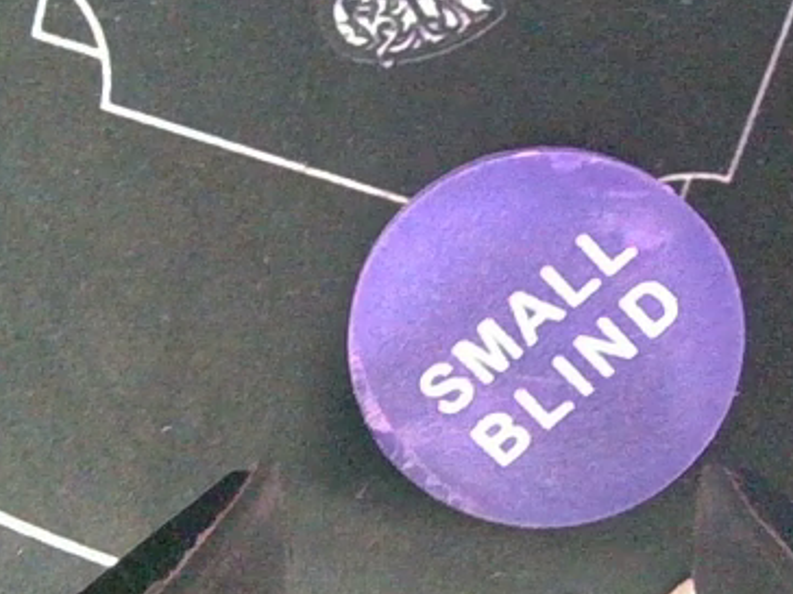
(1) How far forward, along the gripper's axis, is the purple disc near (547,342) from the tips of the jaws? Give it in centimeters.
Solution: 1.2 cm
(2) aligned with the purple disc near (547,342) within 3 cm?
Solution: Yes
